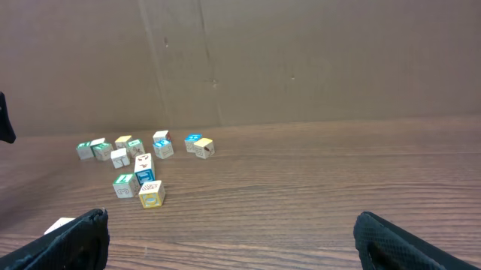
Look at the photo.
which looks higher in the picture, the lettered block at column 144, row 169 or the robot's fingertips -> the lettered block at column 144, row 169
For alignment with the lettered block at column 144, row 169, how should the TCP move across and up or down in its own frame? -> 0.172 m to the left and 0.171 m down
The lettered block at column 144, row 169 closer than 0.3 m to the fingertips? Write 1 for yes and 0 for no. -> 0
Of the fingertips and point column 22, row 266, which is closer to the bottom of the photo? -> point column 22, row 266
